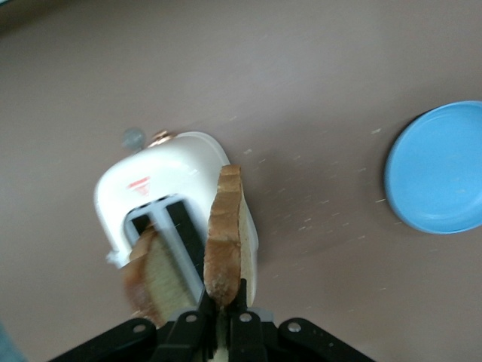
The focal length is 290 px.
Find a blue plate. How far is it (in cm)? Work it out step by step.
Pixel: (434, 164)
Edges: (433, 109), (433, 232)
Size in pixels = 232 - 109 = 123 px
Physical size ≈ 18.8 cm
Distance from the camera = focal length * physical size / size in pixels = 290 * 18.8 / 123 = 44.3 cm
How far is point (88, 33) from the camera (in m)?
0.414
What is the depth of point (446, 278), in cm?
49.6
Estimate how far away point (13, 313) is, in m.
0.531
